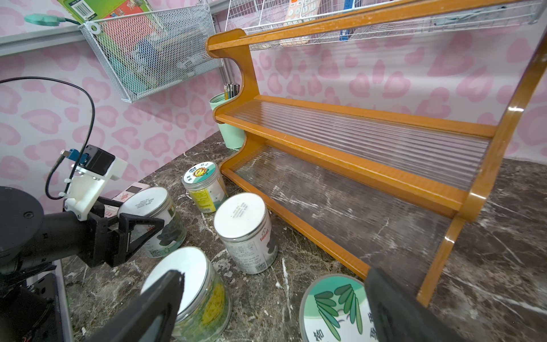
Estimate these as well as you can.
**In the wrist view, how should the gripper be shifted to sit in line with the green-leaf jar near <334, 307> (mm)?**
62 millimetres to the right, 113 millimetres down

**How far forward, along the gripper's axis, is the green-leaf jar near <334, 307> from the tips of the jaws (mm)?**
54 millimetres

